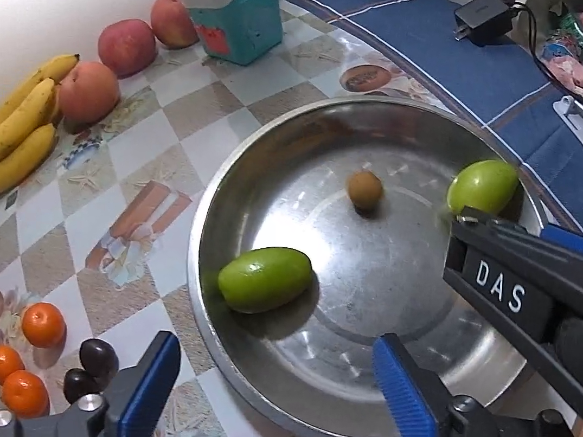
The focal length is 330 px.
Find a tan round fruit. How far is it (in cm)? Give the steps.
Pixel: (363, 186)
Endpoints: (356, 172), (374, 207)
Size in the image = √((374 − 356)² + (207 − 172)²) = 39 px
Actual size ≈ 2.7 cm
Distance from the camera = focal length × actual size / size in the image = 330 × 2.7 / 39 = 22.8 cm
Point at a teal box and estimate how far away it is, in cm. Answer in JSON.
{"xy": [236, 32], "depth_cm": 27.3}
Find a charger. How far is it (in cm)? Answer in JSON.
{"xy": [486, 18], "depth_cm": 25.1}
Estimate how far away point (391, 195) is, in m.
0.227
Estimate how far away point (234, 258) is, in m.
0.215
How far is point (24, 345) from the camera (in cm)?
22.8
